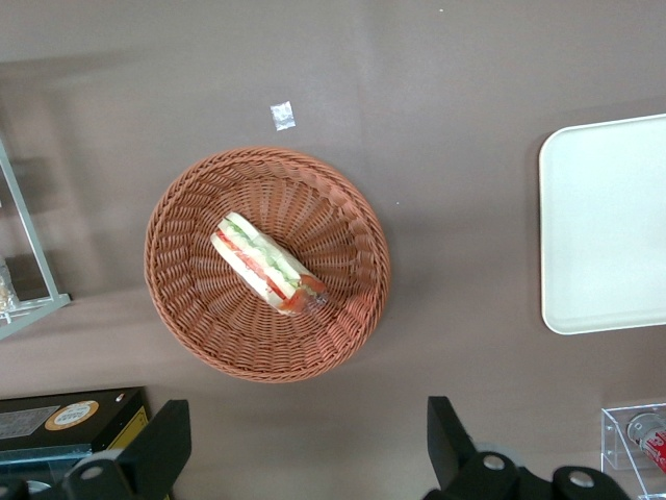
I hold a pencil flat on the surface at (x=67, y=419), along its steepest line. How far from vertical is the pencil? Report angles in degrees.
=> Around 1°
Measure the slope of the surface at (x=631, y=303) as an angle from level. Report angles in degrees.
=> Around 0°
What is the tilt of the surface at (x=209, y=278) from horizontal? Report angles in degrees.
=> Around 5°
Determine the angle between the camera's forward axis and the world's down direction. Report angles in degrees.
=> Around 14°
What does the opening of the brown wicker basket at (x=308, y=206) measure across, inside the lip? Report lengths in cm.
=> Around 27.4 centimetres
